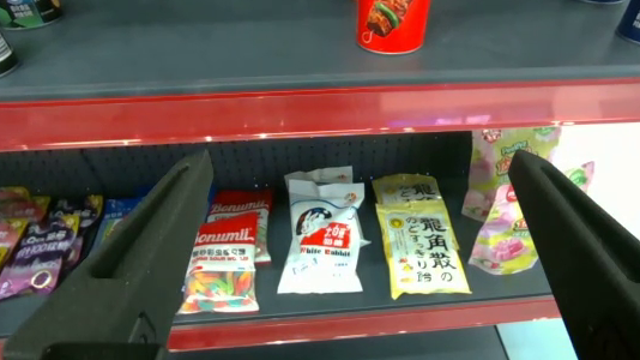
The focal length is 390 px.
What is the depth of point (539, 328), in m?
1.045
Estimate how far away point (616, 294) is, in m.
0.076
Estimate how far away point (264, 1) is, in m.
0.474
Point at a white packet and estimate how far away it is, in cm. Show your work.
Pixel: (322, 257)
Endpoints: (319, 292), (322, 185)
Size in the image = sqrt((322 - 319)^2 + (292 - 185)^2) = 107 px
Physical size: about 20.5 cm
Distance = focal length * physical size / size in the image = 390 * 20.5 / 107 = 74.7 cm
